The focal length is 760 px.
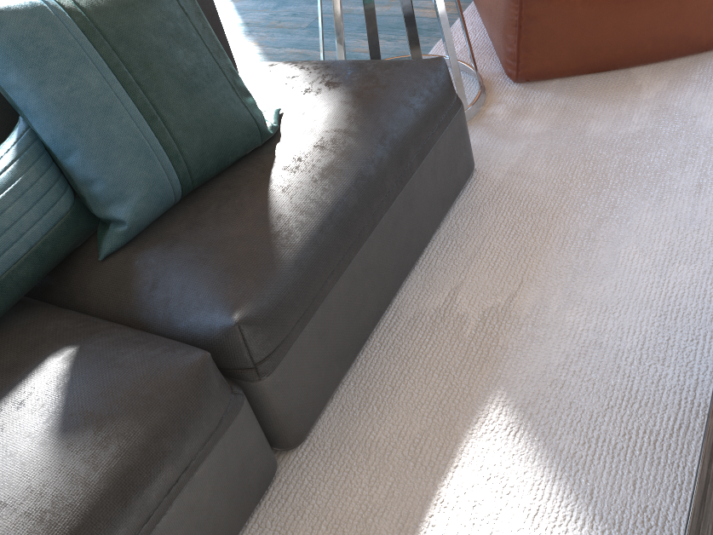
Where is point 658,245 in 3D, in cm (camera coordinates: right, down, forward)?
(71, -5, 175)

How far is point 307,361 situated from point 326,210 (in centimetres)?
30

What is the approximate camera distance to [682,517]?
124cm

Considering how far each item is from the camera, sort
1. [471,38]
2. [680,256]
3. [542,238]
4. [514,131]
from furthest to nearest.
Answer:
[471,38]
[514,131]
[542,238]
[680,256]

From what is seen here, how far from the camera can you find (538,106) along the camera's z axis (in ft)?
7.62

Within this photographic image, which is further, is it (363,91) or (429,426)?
(363,91)

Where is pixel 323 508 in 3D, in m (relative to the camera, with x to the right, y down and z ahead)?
(-0.06, 0.44, 1.39)

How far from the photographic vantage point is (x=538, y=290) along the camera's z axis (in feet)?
5.59

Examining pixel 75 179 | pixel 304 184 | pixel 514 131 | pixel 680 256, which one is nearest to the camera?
pixel 75 179

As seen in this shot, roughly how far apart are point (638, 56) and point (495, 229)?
92 cm

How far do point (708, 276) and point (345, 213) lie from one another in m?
0.82

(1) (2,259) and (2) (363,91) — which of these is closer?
(1) (2,259)

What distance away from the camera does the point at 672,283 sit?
1.64 metres

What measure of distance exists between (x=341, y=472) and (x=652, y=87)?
1.57m

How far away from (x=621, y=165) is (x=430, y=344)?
2.64 feet

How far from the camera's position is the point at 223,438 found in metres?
1.29

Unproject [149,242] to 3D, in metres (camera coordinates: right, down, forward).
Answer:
(-0.39, -0.05, 1.46)

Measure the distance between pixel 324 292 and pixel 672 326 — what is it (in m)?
0.73

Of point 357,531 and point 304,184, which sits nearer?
point 357,531

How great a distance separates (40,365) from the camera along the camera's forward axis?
126cm

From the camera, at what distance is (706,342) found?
1504mm

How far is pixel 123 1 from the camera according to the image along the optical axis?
1469mm

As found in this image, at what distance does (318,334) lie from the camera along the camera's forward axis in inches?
58.6
